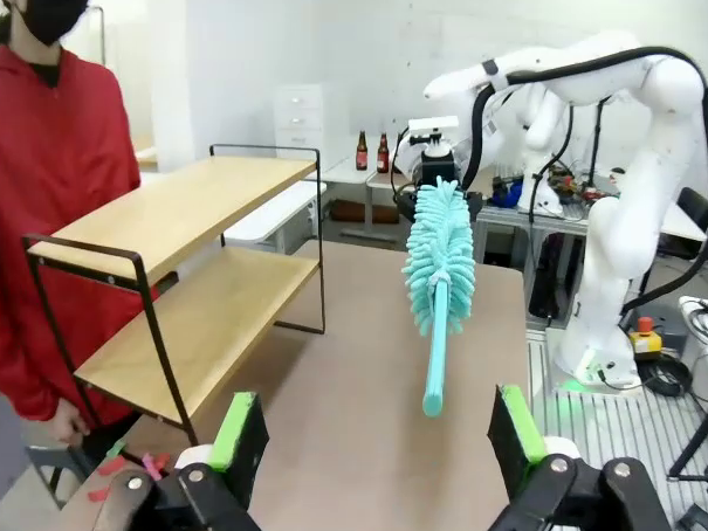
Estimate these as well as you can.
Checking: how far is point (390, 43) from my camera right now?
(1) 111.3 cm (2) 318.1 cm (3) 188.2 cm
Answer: 2
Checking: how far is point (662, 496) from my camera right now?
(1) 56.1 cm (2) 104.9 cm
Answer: 1
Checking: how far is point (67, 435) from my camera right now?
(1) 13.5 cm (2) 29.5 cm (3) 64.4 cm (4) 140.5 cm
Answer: 3
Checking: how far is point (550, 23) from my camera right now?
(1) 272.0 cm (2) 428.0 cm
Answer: 1
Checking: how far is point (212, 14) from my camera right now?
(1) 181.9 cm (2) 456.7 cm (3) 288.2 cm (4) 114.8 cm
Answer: 1
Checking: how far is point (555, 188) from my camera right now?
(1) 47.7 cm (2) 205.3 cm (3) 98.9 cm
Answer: 2
